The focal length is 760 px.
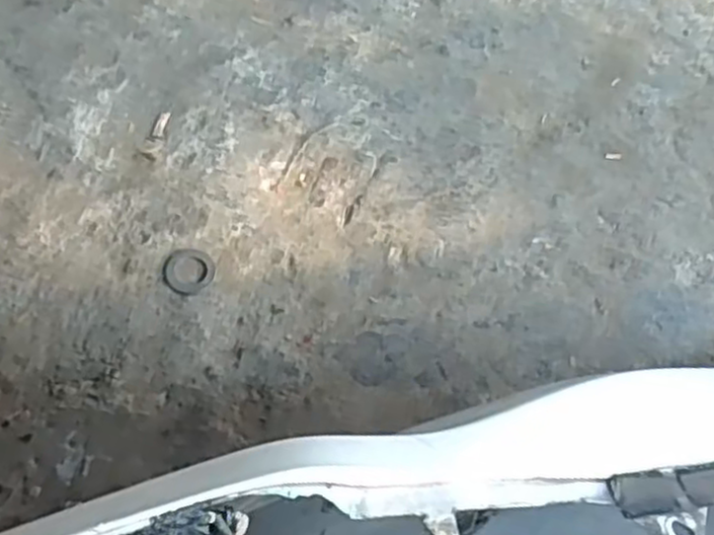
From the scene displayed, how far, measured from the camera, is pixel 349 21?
2.826ft

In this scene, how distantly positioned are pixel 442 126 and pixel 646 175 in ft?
0.680

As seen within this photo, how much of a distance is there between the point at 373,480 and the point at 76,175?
0.624m

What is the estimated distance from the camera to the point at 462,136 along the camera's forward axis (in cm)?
77.4

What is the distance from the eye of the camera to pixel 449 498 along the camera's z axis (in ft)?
0.817

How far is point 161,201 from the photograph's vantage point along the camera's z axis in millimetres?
729

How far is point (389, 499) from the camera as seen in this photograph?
0.222 meters

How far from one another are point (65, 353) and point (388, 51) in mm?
460

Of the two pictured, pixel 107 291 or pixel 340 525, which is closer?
pixel 340 525

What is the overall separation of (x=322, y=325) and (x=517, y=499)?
0.396 meters

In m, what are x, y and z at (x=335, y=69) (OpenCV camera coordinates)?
(-0.023, -0.215, 0.824)

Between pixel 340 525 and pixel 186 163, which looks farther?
pixel 186 163

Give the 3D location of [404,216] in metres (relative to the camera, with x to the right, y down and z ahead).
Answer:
(0.045, -0.048, 0.716)

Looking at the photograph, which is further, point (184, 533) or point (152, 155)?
point (152, 155)

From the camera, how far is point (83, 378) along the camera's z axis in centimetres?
64.4

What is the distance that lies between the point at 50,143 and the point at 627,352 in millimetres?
589

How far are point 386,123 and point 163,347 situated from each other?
32.1 centimetres

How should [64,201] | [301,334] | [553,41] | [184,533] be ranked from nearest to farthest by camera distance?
[184,533]
[301,334]
[64,201]
[553,41]

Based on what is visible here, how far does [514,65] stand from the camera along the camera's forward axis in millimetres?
825

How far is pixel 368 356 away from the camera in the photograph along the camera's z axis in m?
0.638

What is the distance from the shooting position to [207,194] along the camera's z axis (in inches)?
28.77

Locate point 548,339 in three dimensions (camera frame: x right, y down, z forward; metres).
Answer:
(0.165, 0.062, 0.647)

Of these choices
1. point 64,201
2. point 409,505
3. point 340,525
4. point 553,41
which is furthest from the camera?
point 553,41
